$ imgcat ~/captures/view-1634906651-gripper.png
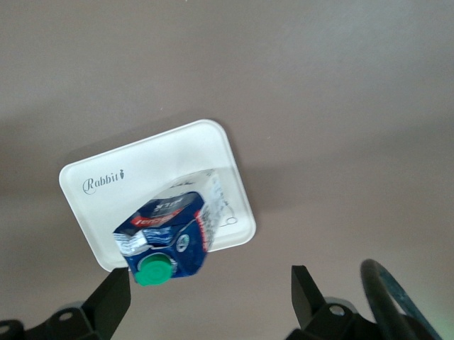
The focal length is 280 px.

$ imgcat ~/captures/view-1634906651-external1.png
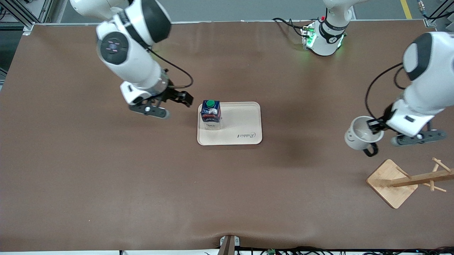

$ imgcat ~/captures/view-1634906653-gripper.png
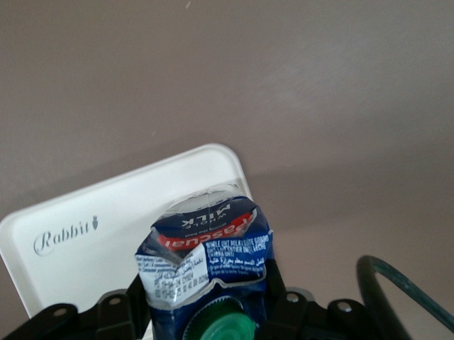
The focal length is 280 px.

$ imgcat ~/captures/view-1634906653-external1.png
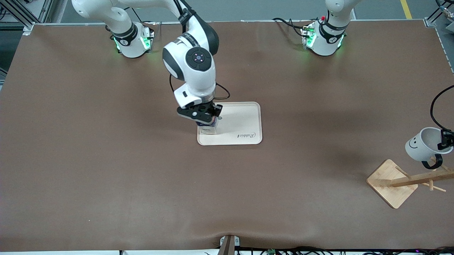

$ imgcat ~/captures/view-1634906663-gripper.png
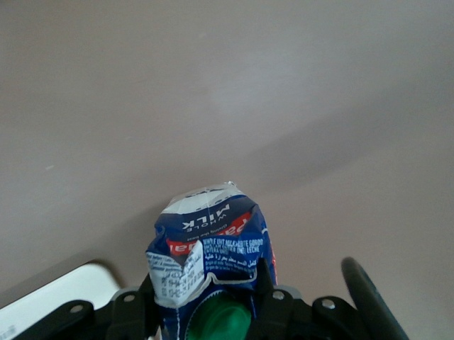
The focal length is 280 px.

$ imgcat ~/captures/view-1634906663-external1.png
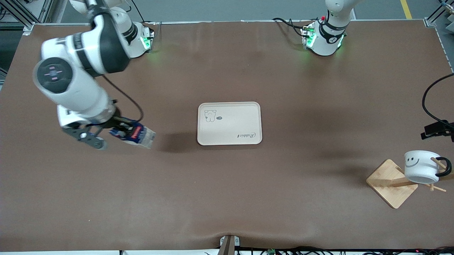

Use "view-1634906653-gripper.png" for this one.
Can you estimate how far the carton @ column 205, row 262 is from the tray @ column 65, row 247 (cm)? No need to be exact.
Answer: 30 cm
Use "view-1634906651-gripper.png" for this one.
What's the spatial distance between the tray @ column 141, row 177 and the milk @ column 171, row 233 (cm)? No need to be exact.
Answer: 22 cm
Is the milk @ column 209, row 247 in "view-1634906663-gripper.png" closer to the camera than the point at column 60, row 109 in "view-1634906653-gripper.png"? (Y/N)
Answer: Y
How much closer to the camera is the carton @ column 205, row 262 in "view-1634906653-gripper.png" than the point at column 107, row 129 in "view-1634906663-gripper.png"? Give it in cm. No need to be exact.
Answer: 32 cm
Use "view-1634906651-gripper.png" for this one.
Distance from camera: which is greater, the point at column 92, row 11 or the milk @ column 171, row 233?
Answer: The point at column 92, row 11
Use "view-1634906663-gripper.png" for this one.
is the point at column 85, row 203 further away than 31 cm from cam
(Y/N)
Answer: Y
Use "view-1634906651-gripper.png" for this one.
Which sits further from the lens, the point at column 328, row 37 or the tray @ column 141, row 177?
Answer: The tray @ column 141, row 177
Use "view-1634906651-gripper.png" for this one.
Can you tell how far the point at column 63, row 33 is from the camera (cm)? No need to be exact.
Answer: 42 cm
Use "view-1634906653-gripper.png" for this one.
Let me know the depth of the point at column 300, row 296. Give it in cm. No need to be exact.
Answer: 11 cm
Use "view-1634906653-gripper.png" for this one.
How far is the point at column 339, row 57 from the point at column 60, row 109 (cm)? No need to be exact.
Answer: 35 cm
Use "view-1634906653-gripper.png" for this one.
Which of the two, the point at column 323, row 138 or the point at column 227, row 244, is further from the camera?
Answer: The point at column 323, row 138
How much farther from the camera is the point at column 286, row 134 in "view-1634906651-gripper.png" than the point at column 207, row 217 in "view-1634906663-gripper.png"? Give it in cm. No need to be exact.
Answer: 28 cm
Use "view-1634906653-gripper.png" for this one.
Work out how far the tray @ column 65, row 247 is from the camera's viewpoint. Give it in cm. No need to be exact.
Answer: 34 cm
